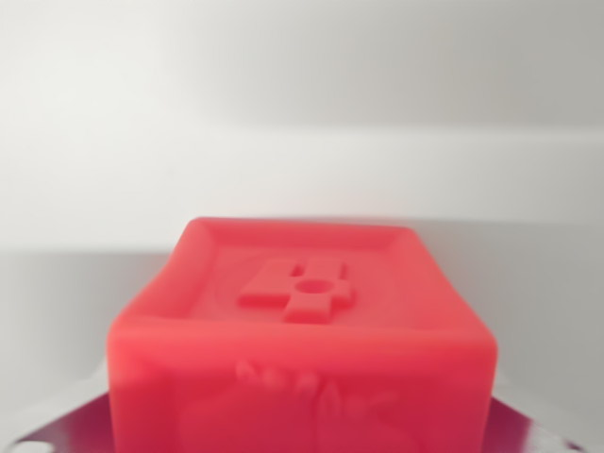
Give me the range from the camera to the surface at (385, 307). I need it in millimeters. Approx. 84 mm
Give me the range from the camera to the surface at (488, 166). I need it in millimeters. Approx. 107 mm
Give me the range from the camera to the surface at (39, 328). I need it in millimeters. Approx. 120 mm
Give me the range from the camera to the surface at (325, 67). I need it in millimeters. Approx. 102 mm
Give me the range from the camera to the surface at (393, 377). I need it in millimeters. Approx. 68 mm
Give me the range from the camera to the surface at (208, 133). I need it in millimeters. Approx. 106 mm
